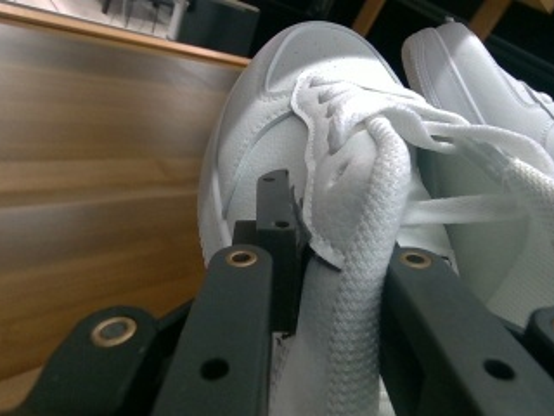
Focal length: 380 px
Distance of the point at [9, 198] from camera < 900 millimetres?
Yes
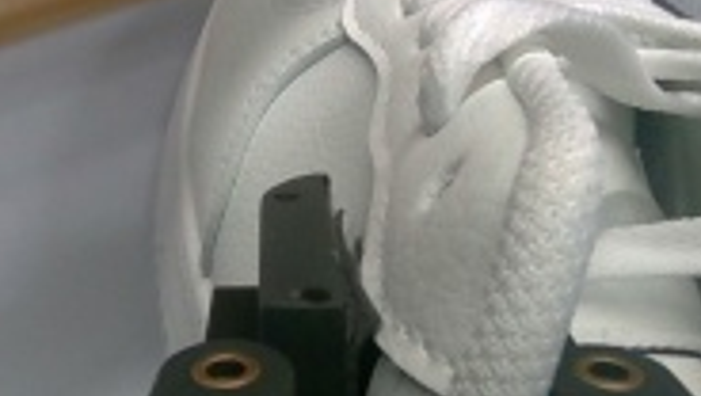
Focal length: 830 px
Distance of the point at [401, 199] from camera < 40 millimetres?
No
